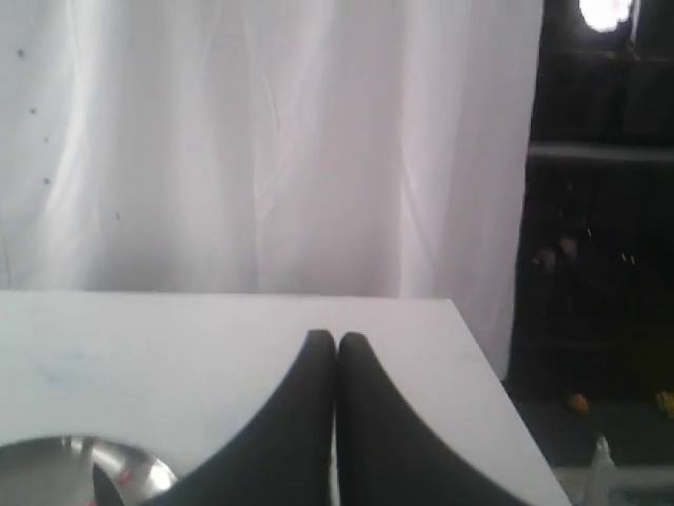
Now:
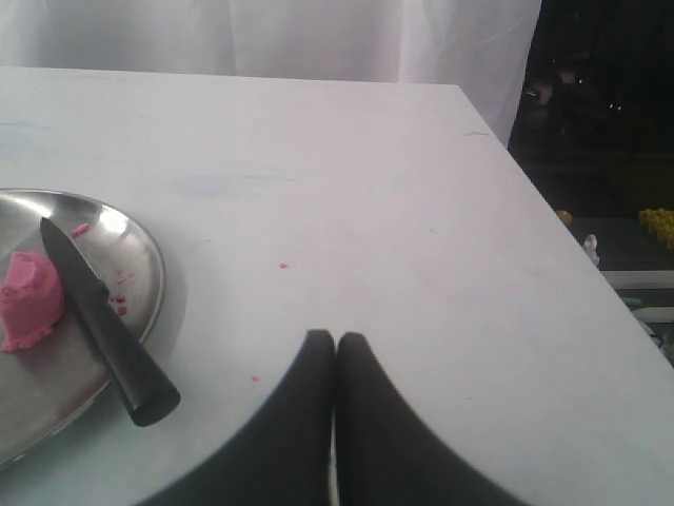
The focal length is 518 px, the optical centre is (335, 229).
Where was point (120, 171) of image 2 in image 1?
[159, 405]
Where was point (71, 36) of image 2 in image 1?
[124, 267]
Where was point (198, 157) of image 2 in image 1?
[226, 388]
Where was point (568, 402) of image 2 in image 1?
out of view
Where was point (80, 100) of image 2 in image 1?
[128, 327]
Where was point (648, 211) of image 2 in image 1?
[664, 394]
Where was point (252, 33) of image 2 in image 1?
[276, 262]
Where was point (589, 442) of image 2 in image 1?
out of view
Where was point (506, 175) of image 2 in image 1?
[498, 407]
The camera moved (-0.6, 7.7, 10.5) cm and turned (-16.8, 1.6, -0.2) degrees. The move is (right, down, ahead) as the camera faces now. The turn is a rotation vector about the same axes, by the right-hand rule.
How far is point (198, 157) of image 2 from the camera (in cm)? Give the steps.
Match in image 1: (226, 388)
Lens distortion: small
With the camera's turn undone = (226, 388) rotated by (16.8, -1.6, 0.2) degrees = (216, 231)
Parallax in y = 231 - 157 = 74 px
Pixels from centre = 231 - 229 = 2 px
Depth = (focal length × move down - pixels from centre × move ahead) / parallax = (518 × 7.7 - 2 × 10.5) / 74 = (3988.6 - 21) / 74 = 3967.6 / 74 = 53.6 cm
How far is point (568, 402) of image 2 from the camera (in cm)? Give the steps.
Match in image 1: out of view, so can't triangulate
Depth by eye ≈ 31.1 cm
